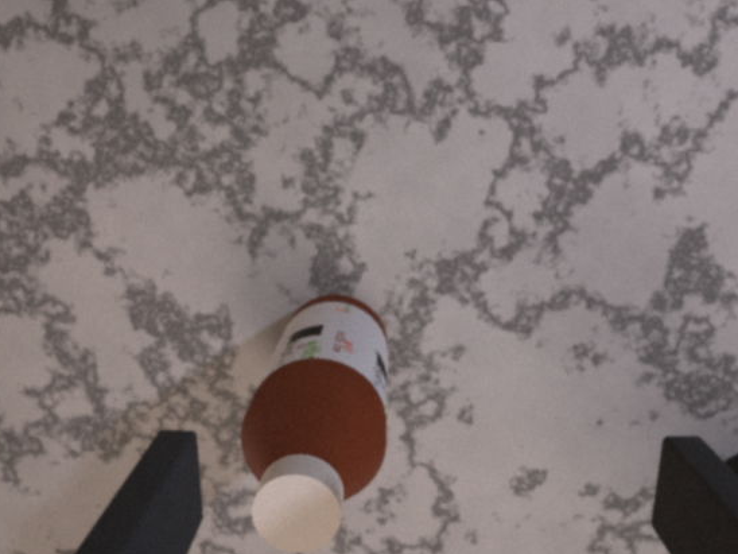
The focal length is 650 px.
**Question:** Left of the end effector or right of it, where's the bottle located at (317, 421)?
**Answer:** left

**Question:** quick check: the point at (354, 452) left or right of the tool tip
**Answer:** left

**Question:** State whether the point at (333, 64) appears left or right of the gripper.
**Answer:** left

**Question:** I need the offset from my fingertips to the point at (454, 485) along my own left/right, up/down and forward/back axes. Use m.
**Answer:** right 0.035; down 0.148; forward 0.229

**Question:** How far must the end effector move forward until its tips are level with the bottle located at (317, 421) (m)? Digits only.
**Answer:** 0.096

